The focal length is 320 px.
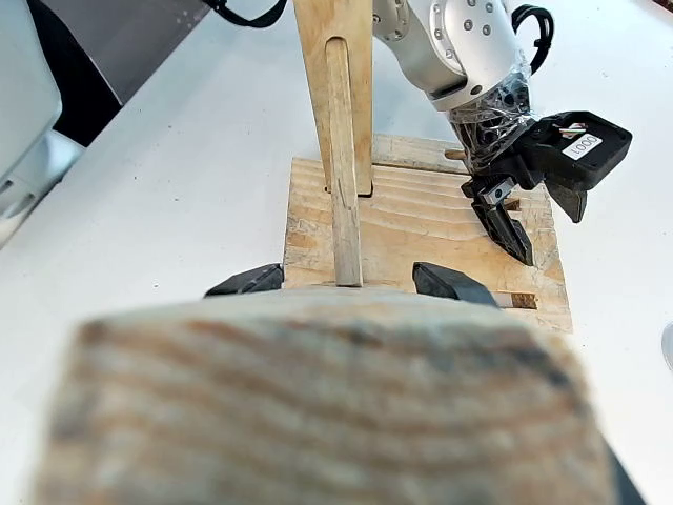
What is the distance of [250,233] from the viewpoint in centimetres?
25.5

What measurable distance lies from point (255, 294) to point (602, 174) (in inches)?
7.93

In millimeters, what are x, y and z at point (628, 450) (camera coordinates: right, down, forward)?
(223, 145, 244)

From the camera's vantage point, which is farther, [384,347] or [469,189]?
[469,189]

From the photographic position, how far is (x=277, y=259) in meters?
0.251

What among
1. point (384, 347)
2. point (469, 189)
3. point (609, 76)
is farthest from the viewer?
point (609, 76)

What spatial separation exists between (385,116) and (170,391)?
0.306 m

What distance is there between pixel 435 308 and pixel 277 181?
227 mm

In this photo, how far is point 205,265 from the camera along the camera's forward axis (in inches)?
9.57

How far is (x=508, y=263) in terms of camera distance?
0.274 meters

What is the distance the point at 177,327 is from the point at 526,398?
68 mm

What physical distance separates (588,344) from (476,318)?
26.6 centimetres

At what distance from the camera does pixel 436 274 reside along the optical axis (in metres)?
0.100

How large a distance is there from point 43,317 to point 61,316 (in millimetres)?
11

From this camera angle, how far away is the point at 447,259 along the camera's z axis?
0.876ft

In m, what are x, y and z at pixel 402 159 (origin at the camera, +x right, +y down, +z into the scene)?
(0.055, -0.096, 0.291)

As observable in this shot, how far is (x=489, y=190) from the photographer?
238mm

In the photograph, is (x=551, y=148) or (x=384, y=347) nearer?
(x=384, y=347)

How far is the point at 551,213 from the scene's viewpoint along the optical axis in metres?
0.297

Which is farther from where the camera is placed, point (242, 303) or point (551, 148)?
point (551, 148)

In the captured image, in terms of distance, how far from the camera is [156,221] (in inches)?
9.76

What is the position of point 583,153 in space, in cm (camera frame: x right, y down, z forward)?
(13.8, -6.4, 18.3)

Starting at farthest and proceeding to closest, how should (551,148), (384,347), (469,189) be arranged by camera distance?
(469,189) → (551,148) → (384,347)
